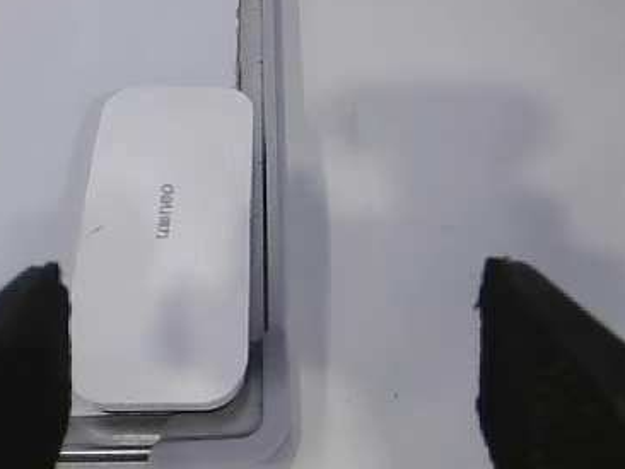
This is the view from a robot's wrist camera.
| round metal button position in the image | no round metal button visible |
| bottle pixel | bottle not visible |
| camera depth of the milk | no milk in view |
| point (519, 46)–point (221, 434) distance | 23 cm |
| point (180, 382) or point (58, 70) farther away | point (58, 70) |
